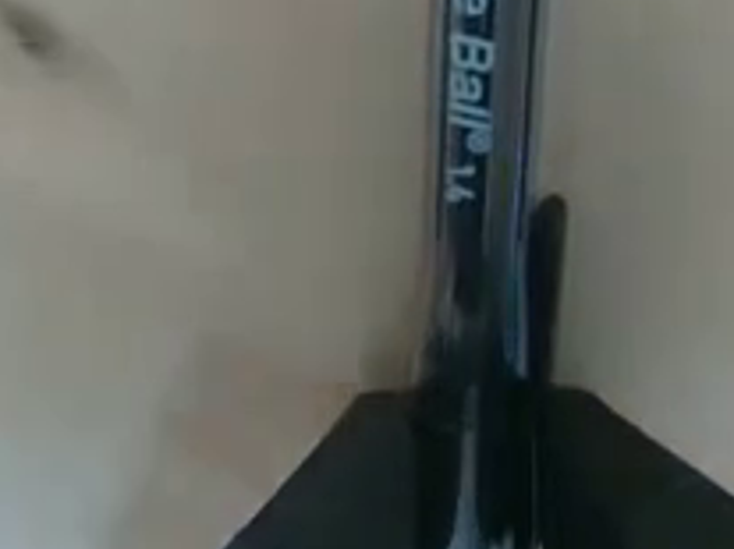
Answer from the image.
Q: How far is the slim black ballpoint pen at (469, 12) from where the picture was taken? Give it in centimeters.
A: ~9.0 cm.
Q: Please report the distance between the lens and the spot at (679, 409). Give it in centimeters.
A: ~10.6 cm.
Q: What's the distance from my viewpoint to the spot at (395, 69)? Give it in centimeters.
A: ~9.7 cm.
